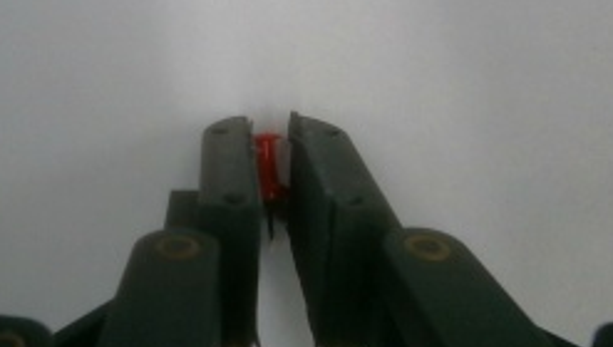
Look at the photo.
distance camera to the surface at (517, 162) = 11.9 centimetres.
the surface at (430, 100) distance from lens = 11.5 centimetres.
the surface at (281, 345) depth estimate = 11.7 centimetres.
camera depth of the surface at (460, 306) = 6.1 centimetres.
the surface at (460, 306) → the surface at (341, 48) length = 6.4 centimetres.
